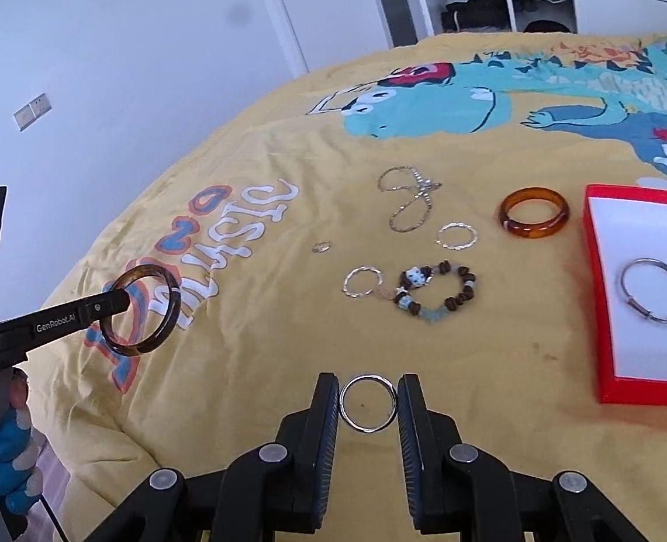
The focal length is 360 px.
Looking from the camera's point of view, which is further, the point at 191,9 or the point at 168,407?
the point at 191,9

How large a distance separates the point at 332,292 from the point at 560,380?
216 millimetres

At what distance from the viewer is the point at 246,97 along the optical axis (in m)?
2.04

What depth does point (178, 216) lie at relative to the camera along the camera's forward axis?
24.07 inches

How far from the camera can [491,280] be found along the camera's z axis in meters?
0.29

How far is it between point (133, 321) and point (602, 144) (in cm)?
65.4

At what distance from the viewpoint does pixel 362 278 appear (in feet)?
1.13

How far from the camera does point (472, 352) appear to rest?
24.6 centimetres

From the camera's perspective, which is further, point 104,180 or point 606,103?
point 104,180

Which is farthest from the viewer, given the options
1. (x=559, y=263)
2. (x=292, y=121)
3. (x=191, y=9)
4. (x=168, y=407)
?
(x=191, y=9)

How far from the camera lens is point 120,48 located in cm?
128.1

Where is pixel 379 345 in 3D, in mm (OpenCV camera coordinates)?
(36, 59, 280)

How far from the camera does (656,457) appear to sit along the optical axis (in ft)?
0.42

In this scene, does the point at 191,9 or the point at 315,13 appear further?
the point at 315,13

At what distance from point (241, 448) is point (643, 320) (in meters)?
0.33

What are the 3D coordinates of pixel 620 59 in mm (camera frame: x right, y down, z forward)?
(712, -568, 584)

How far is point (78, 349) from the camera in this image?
430 mm

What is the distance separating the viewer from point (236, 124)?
98.6cm

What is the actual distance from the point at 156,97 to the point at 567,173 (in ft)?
6.07

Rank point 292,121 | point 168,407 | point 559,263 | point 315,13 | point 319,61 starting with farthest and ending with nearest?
point 319,61 → point 315,13 → point 292,121 → point 168,407 → point 559,263

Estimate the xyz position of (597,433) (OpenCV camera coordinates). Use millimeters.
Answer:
(162, 100, 163)

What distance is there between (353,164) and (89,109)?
4.858 feet

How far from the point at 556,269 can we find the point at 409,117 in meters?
0.42
